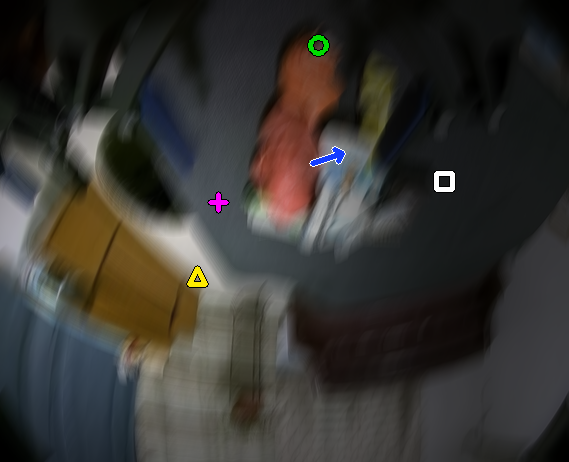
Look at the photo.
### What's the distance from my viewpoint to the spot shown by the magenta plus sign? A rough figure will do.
218 mm.

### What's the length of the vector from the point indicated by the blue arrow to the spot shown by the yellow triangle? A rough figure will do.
1699 mm.

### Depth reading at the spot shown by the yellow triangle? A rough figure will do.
1621 mm.

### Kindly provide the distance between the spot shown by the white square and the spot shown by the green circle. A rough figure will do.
197 mm.

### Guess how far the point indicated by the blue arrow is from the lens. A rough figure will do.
139 mm.

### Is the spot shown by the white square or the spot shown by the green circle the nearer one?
The spot shown by the green circle.

